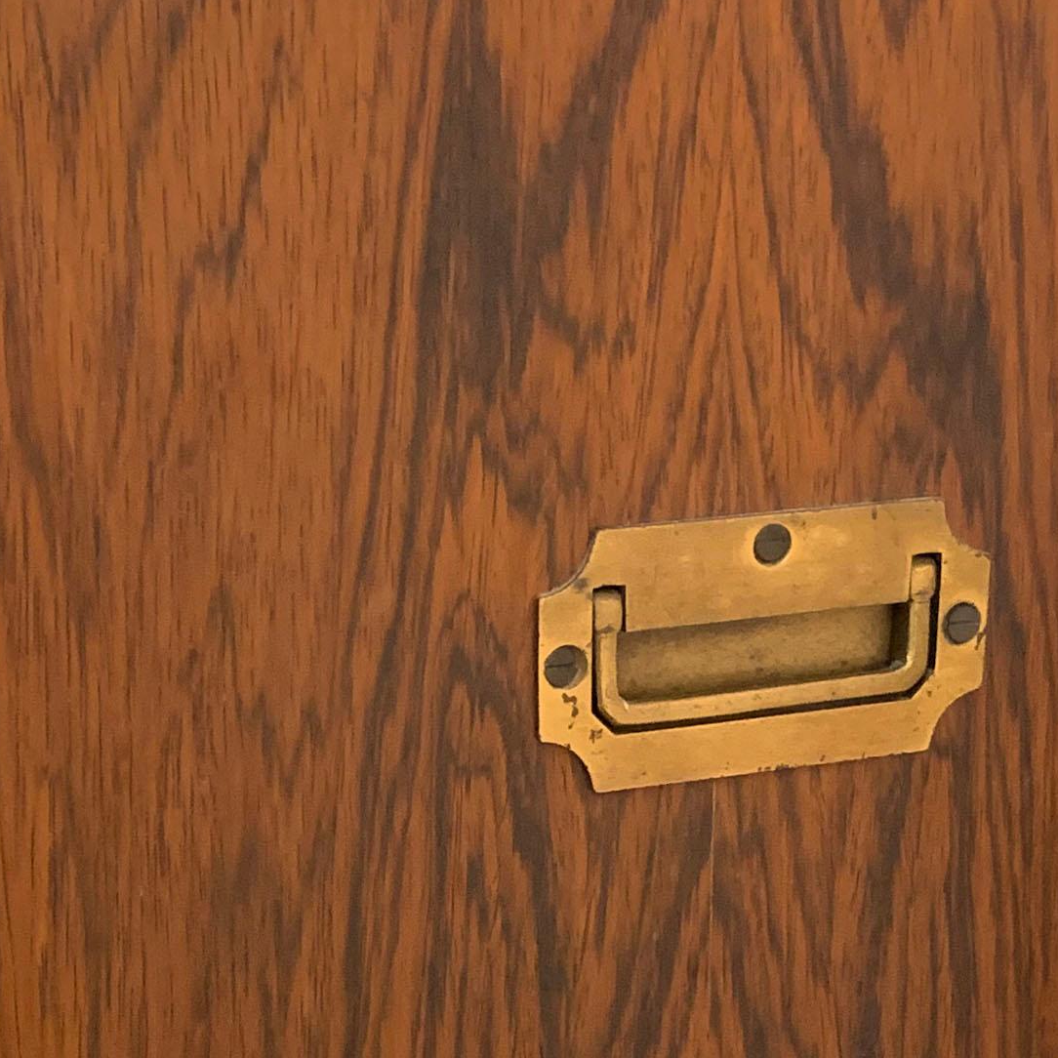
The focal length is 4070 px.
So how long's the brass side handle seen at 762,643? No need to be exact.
10 cm.

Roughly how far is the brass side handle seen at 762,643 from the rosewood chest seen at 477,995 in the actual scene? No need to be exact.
10 cm.

